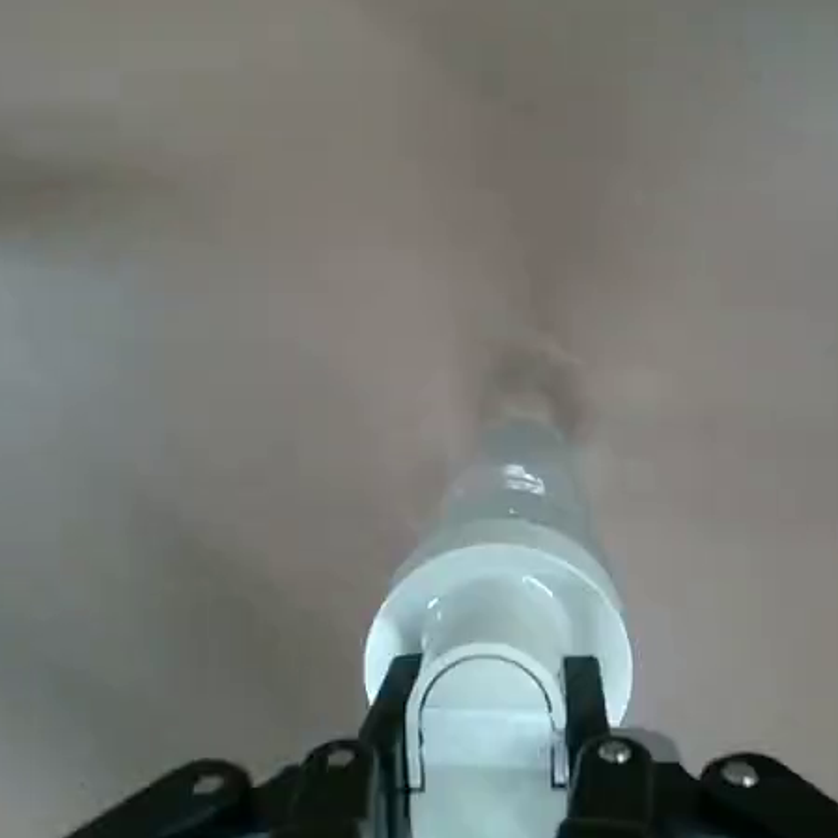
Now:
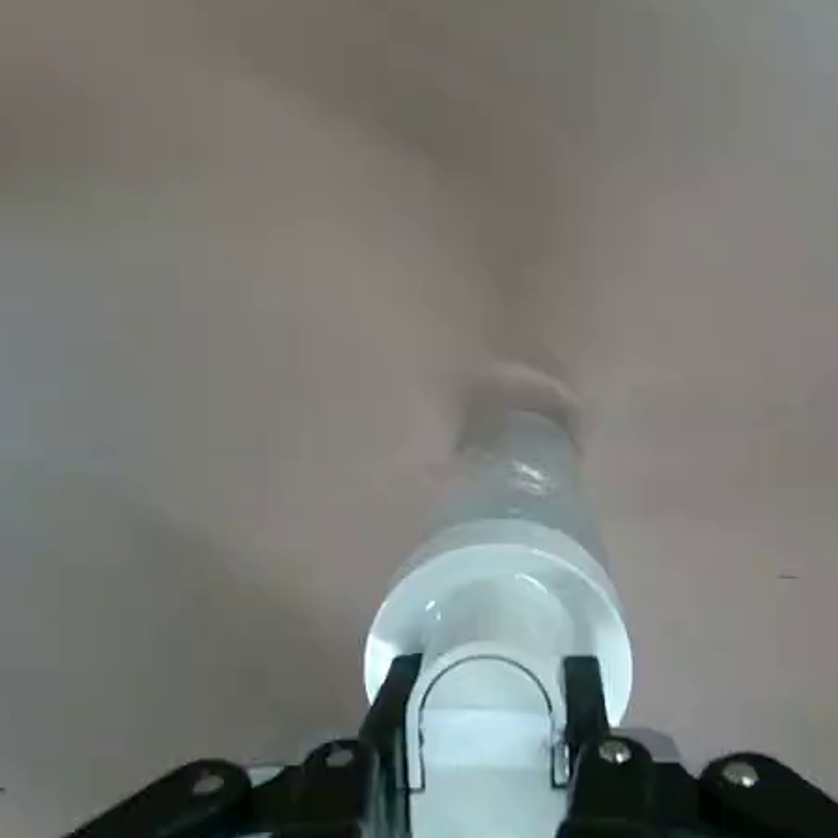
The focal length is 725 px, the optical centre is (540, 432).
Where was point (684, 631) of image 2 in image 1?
[689, 707]
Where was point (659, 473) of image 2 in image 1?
[688, 561]
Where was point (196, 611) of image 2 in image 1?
[247, 625]
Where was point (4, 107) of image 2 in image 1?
[141, 153]
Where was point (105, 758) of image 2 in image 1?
[146, 744]
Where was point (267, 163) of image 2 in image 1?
[369, 233]
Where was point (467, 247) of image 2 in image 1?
[541, 333]
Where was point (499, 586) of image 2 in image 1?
moved
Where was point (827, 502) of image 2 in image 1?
out of view
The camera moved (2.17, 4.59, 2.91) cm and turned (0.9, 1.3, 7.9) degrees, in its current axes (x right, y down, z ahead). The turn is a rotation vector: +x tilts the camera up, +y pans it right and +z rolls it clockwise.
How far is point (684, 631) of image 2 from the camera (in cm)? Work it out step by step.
Match in image 1: (689, 707)
Lens distortion: small
With the camera's turn undone = (689, 707) rotated by (-0.9, -1.3, -7.9) degrees = (710, 697)
Shift in y = 697 - 631 = 66 px
Pixels from centre = 697 - 432 = 265 px
Depth = (focal length * move down - pixels from centre * move ahead) / shift = (725 * 4.59 - 265 * 2.91) / 66 = (3327.75 - 771.15) / 66 = 2556.6 / 66 = 38.7 cm
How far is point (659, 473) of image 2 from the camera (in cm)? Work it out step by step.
Match in image 1: (688, 561)
Lens distortion: small
With the camera's turn undone = (688, 561) rotated by (-0.9, -1.3, -7.9) degrees = (688, 552)
Shift in y = 552 - 473 = 79 px
Pixels from centre = 552 - 432 = 120 px
Depth = (focal length * move down - pixels from centre * move ahead) / shift = (725 * 4.59 - 120 * 2.91) / 79 = (3327.75 - 349.2) / 79 = 2978.55 / 79 = 37.7 cm
